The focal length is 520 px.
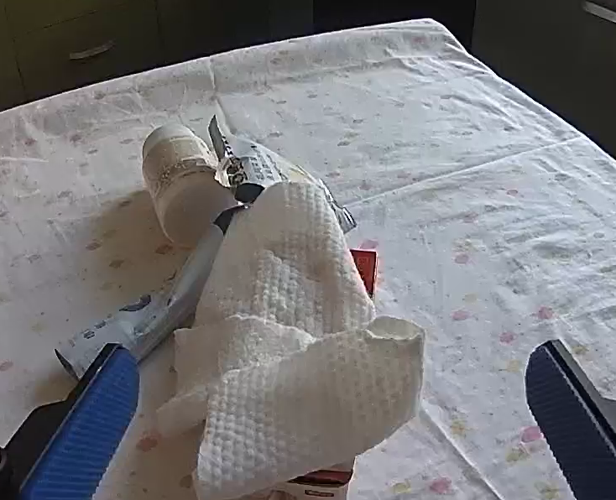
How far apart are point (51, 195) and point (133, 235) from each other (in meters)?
0.090

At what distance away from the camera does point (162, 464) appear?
0.201 m

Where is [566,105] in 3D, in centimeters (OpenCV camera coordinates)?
(50.5, -27.8, 89.3)

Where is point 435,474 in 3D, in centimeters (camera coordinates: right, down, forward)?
(5.2, 9.4, 19.6)

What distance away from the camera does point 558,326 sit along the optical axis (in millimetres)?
250

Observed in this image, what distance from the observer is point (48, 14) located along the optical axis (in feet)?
4.047

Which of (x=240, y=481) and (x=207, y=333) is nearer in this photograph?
(x=240, y=481)

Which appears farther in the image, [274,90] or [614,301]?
[274,90]

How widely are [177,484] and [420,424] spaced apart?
10.7 cm

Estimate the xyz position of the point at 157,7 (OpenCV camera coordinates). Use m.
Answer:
(-0.469, -0.736, 1.410)

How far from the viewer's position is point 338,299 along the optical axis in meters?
0.213

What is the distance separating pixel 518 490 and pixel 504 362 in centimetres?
6.8

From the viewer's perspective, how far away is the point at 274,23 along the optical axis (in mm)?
1622

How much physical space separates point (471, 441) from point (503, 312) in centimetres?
8.0

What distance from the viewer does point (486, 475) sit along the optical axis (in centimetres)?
19.4

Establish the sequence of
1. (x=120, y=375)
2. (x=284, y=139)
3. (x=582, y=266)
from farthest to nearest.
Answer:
(x=284, y=139)
(x=582, y=266)
(x=120, y=375)

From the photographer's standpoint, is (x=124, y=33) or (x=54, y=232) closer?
(x=54, y=232)

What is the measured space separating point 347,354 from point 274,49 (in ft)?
1.245

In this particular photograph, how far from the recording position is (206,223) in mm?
286

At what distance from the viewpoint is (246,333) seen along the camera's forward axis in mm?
202

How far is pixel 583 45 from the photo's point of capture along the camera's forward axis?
798mm

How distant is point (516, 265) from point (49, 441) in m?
0.267

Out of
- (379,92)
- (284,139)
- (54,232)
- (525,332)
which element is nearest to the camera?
(525,332)
